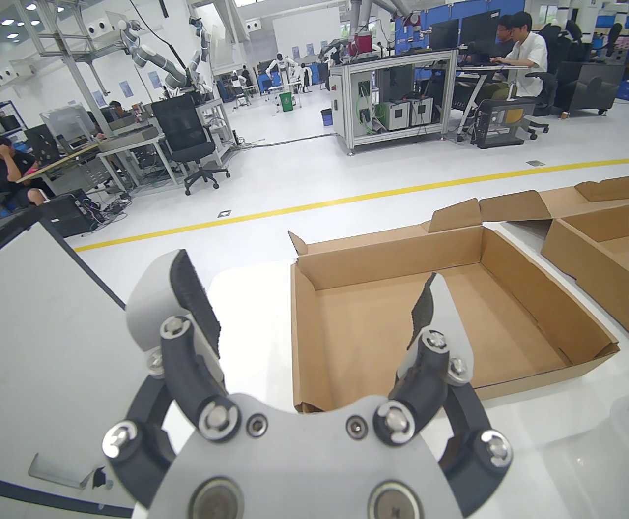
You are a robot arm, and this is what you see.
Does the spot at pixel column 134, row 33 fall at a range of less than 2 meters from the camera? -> Nope.
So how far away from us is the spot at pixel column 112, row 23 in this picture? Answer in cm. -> 292.3 centimeters.
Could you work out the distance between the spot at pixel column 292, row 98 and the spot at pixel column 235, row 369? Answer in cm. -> 679.9 centimeters.
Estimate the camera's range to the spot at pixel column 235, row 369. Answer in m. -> 0.335 meters.
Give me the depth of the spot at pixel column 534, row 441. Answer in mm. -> 204 millimeters.
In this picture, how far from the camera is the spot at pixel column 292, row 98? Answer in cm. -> 566.0 centimeters.
